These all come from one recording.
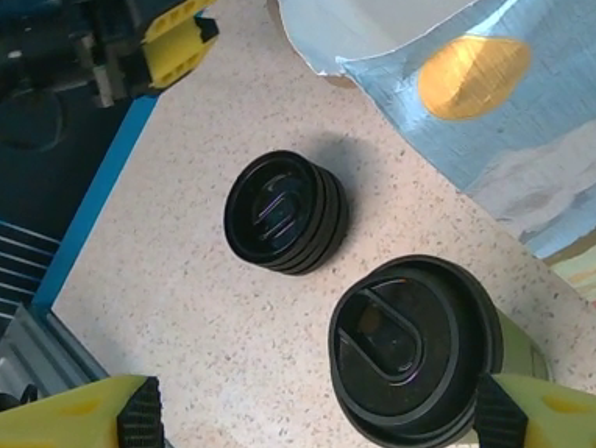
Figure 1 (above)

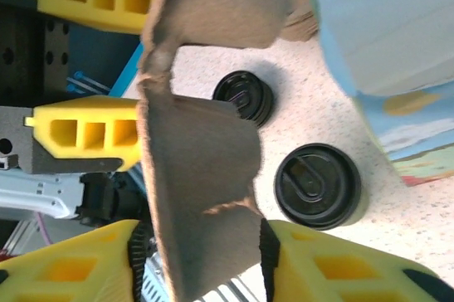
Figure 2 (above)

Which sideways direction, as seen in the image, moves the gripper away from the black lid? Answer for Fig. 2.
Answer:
left
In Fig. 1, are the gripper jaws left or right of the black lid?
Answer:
left
